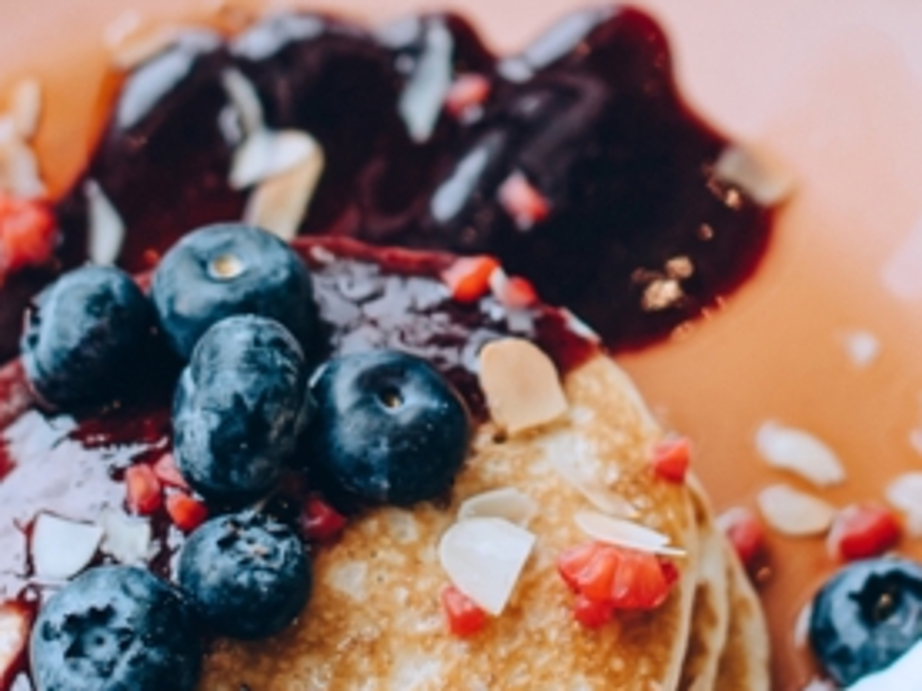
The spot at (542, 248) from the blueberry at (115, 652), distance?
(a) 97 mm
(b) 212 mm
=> (a)
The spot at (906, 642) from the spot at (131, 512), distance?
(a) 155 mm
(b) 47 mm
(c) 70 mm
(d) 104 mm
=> (d)
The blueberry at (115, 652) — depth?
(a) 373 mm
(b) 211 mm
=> (a)
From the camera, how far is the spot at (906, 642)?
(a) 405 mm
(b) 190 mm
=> (a)
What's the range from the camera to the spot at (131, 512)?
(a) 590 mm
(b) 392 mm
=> (b)
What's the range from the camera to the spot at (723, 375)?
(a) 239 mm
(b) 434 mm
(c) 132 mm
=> (b)
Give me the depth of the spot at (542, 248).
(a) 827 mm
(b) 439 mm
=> (b)
